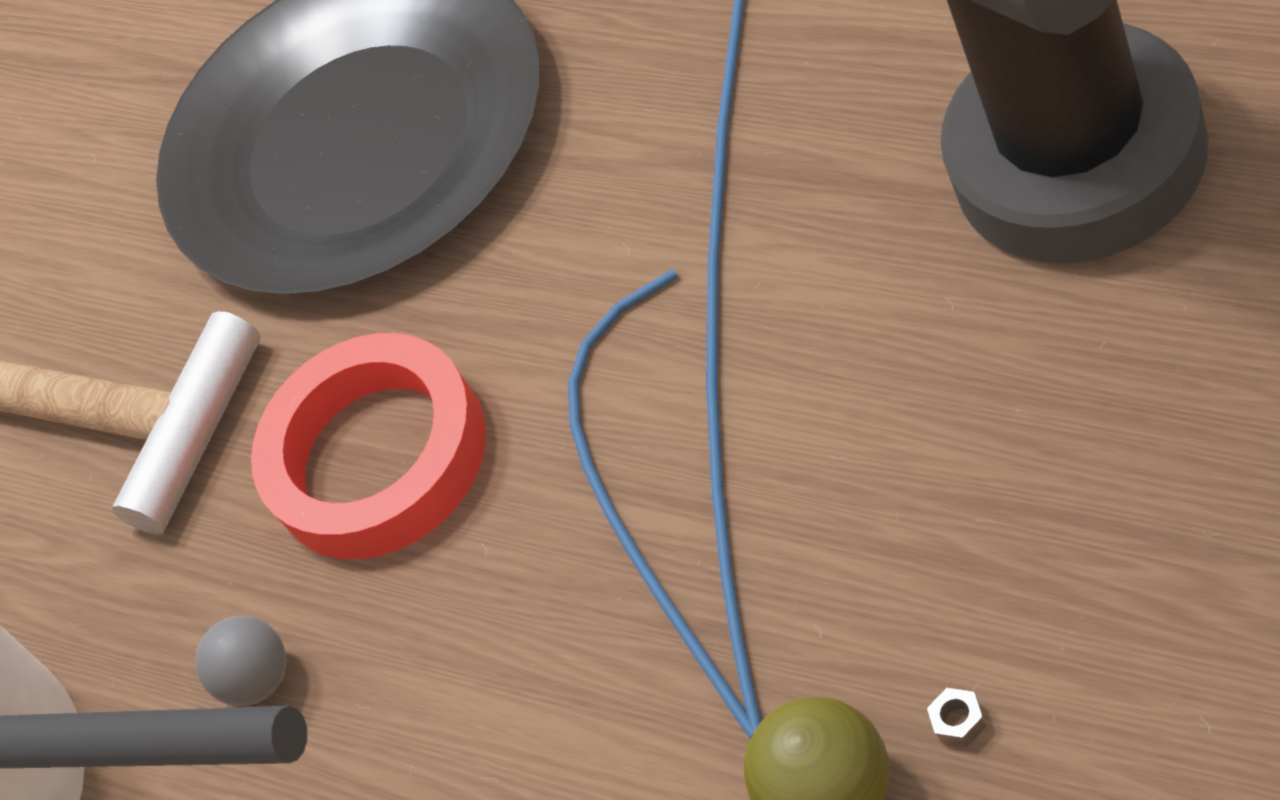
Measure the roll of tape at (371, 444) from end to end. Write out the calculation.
Physical size ≈ 10.6 cm
Opposite edges: (283, 523), (456, 368)
Size in pixels = √((456 - 283)² + (523 - 368)²) = 232 px
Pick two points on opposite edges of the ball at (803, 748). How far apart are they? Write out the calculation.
Physical size ≈ 5.3 cm
Opposite edges: (747, 748), (885, 748)
Size in pixels = 885 - 747 = 138 px
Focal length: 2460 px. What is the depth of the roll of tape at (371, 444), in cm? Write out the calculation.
Depth = focal length × physical size / size in pixels = 2460 × 10.6 / 232 = 112.4 cm
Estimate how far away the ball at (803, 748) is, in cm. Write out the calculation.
Depth = focal length × physical size / size in pixels = 2460 × 5.3 / 138 = 94.5 cm
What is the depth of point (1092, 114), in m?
1.033
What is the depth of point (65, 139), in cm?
133.8
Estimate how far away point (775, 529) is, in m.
1.057
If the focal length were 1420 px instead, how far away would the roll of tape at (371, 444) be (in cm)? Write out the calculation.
Depth = focal length × physical size / size in pixels = 1420 × 10.6 / 232 = 64.9 cm
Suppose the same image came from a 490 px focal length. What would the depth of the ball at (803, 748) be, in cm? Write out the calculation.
Depth = focal length × physical size / size in pixels = 490 × 5.3 / 138 = 18.8 cm
